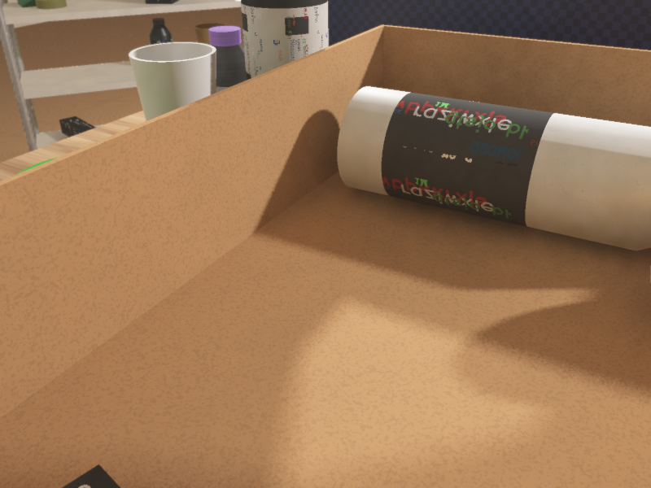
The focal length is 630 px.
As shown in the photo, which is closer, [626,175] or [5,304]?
[5,304]

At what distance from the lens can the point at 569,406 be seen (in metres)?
0.33

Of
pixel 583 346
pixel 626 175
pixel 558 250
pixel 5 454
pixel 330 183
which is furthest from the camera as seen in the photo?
pixel 330 183

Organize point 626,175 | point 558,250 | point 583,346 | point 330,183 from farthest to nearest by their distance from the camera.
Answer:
point 330,183 > point 558,250 > point 626,175 > point 583,346

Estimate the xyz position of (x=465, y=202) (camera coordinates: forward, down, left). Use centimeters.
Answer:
(48.7, -3.2, -10.7)

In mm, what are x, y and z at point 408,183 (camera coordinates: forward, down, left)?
(501, -48, -66)

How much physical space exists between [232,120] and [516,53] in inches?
10.95

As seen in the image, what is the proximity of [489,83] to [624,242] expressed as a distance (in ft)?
0.70

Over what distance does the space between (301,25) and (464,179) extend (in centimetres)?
19.3

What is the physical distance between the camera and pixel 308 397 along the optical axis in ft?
1.11

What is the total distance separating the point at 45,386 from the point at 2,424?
3.0 cm

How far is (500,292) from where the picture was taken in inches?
16.60

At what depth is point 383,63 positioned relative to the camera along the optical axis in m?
0.63

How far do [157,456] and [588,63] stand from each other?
46.0 cm

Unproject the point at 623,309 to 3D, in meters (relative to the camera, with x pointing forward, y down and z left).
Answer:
(0.403, 0.042, -0.190)

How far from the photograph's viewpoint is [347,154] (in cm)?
51.6

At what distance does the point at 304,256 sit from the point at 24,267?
0.655 ft

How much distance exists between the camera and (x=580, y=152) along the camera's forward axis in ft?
1.43

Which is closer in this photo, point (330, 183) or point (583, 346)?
point (583, 346)

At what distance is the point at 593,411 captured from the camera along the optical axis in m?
0.33

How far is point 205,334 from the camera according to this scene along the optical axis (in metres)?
0.39

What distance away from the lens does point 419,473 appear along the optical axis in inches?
11.54

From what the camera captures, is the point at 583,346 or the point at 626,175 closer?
the point at 583,346
